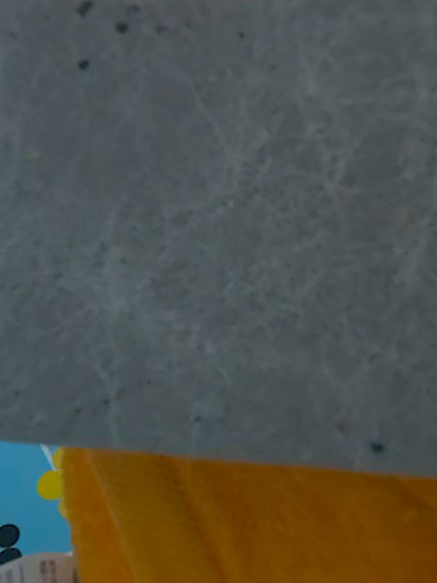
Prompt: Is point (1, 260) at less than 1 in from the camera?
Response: No

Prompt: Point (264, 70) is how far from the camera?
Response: 3.0 in

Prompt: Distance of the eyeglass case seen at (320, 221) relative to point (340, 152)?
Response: 0.4 in

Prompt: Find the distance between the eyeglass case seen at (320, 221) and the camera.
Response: 3.0 in

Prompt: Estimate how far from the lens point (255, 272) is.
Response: 3.1 in

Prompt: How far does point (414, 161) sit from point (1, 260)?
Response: 2.2 in

